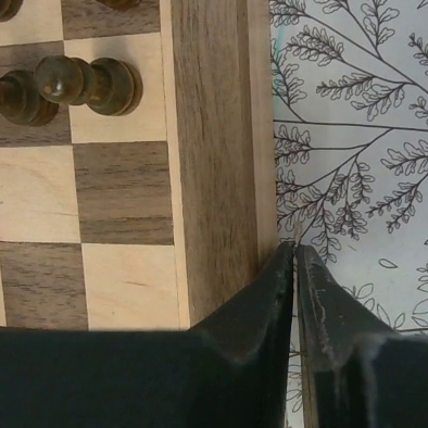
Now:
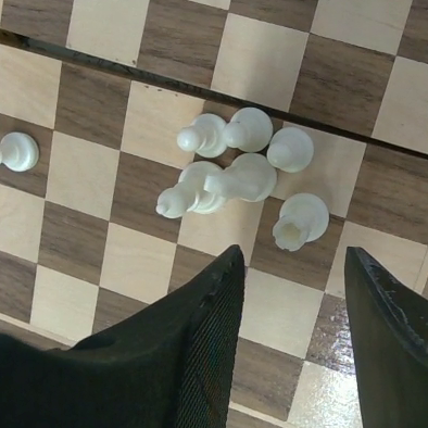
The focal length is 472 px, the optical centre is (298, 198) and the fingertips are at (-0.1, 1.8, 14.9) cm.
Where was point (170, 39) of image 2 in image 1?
out of view
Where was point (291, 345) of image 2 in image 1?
out of view
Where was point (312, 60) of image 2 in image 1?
[8, 268]
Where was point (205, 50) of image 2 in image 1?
out of view
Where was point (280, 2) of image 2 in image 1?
out of view
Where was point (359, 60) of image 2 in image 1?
[49, 257]
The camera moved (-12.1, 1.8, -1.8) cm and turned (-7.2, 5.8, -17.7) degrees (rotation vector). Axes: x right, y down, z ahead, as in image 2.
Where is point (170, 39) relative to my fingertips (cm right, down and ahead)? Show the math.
In image 1: out of view, so can't triangulate
Depth ~ 17.3 cm
Right of the camera = (x - centre x) * depth / focal length = (170 - 298) * 17.3 / 472 = -4.7 cm
Down from the camera = (y - centre y) * depth / focal length = (39 - 198) * 17.3 / 472 = -5.8 cm
From the fingertips = (right, down, depth) - fingertips = (-4.7, -5.8, 17.3) - (-0.1, 1.8, 14.9) = (-4.6, -7.6, 2.4) cm
Between the fingers? no
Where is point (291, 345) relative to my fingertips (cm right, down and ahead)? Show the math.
In image 1: out of view, so can't triangulate
Depth ~ 18.5 cm
Right of the camera = (x - centre x) * depth / focal length = (291 - 298) * 18.5 / 472 = -0.3 cm
Down from the camera = (y - centre y) * depth / focal length = (345 - 198) * 18.5 / 472 = 5.8 cm
From the fingertips = (right, down, depth) - fingertips = (-0.3, 5.8, 18.5) - (-0.1, 1.8, 14.9) = (-0.2, 4.0, 3.6) cm
Between the fingers? no
